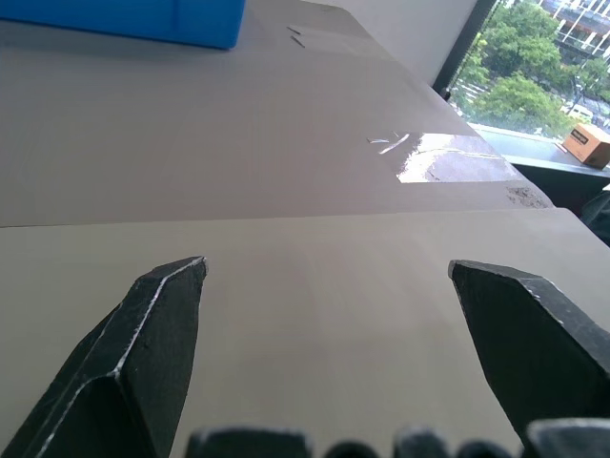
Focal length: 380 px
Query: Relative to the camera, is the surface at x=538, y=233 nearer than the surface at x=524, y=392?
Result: No.
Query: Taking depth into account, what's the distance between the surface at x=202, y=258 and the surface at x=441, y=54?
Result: Around 0.974 m.
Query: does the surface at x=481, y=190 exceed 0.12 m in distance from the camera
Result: Yes.
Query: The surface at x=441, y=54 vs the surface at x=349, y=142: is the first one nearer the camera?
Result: No.
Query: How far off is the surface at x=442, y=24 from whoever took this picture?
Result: Around 0.849 m.
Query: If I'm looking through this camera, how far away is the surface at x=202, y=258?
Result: Around 0.101 m.
